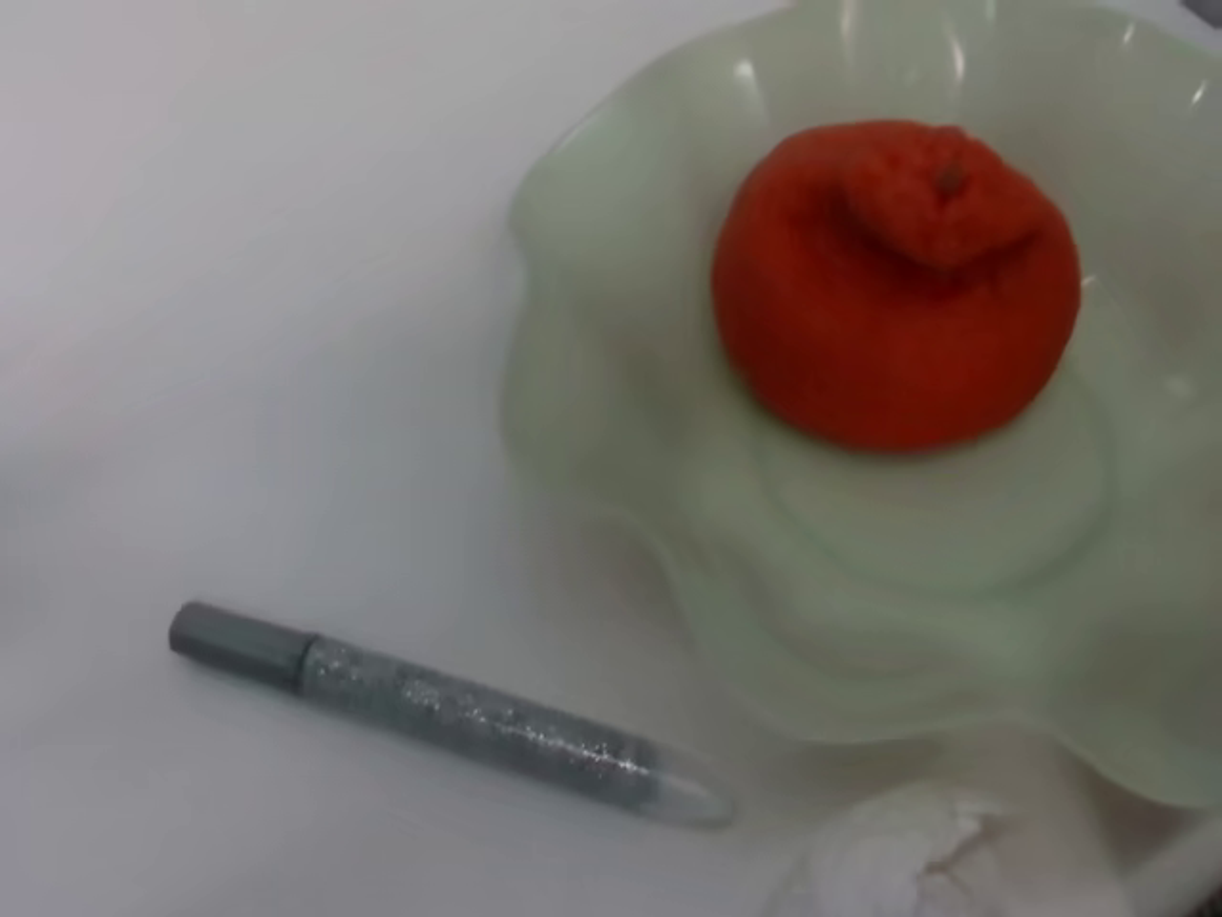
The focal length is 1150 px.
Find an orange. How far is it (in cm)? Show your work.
Pixel: (892, 285)
Opposite edges: (713, 286), (1079, 286)
Size in the image = 1079 − 713 = 366 px
Real size ≈ 8.5 cm
Depth = focal length × real size / size in the image = 1150 × 8.5 / 366 = 26.7 cm
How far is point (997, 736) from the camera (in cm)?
25.3
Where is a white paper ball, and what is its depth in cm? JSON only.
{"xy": [900, 864], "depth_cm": 23.8}
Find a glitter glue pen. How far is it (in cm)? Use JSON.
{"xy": [442, 707], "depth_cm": 24.6}
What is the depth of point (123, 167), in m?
0.358
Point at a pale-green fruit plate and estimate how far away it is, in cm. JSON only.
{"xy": [631, 383], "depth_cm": 28.2}
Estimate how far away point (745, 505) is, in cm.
27.9
